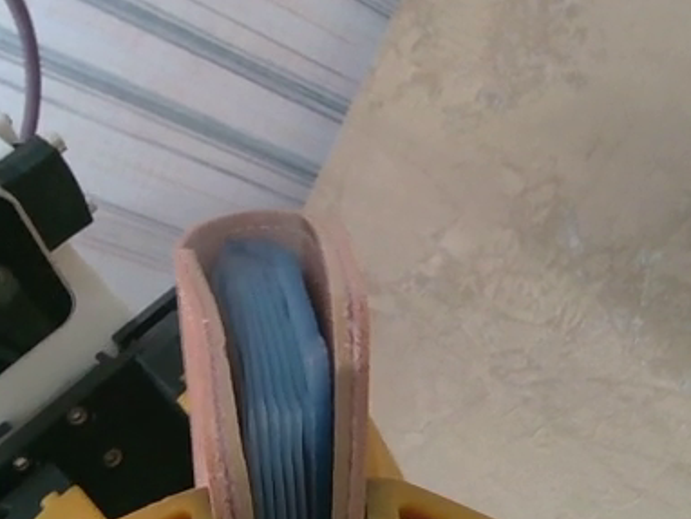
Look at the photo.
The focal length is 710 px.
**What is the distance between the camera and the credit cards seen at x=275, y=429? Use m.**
0.070 metres.

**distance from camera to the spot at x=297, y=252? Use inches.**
3.5 inches.

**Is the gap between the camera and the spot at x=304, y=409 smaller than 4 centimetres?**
No.

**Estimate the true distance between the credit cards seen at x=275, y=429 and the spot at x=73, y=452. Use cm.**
11.6 centimetres.

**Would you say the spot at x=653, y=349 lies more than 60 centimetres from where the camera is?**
No.

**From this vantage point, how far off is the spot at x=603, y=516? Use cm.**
33.3 centimetres.

